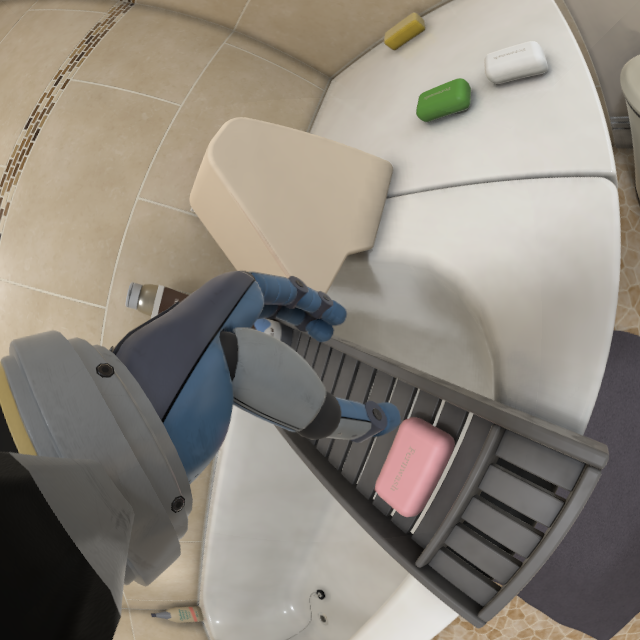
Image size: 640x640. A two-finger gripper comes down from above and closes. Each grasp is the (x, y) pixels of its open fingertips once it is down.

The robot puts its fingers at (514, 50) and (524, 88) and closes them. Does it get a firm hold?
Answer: Yes

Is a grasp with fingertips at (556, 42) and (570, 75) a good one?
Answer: No

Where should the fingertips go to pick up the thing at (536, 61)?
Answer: [[487, 82], [553, 67]]

